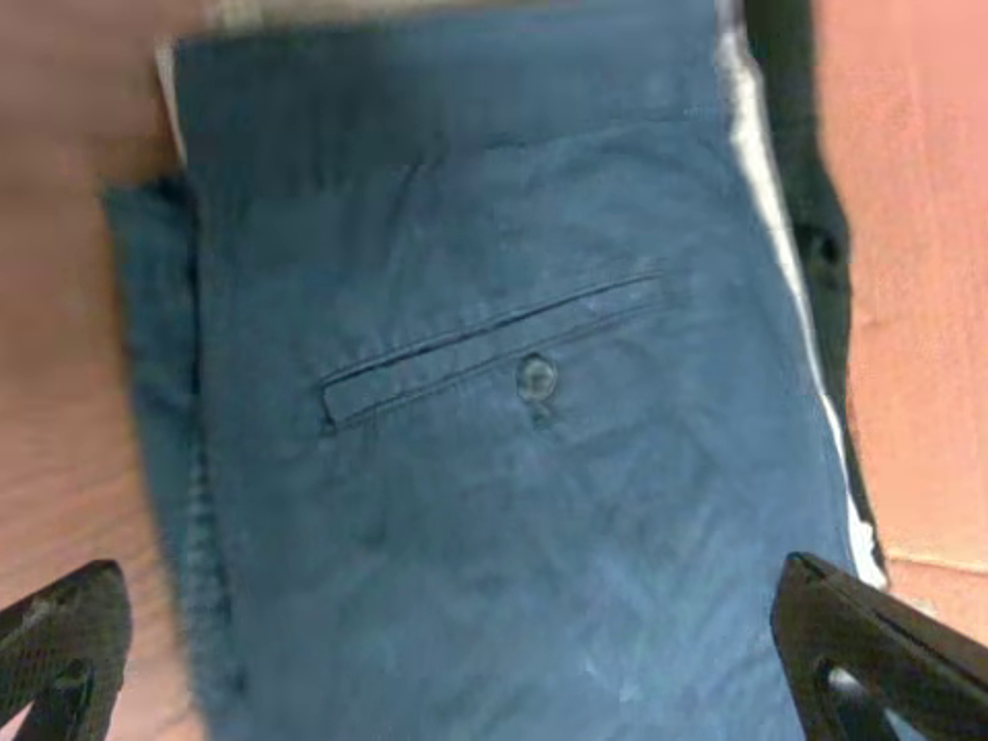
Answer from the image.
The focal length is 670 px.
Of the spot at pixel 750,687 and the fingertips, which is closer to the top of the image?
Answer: the fingertips
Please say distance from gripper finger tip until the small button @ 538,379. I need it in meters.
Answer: 0.139
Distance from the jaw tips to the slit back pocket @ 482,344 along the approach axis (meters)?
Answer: 0.129
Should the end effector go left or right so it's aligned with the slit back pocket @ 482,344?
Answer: right
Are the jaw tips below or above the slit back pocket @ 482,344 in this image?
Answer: below
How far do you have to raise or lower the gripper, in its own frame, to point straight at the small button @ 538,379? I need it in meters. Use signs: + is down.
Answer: 0.027
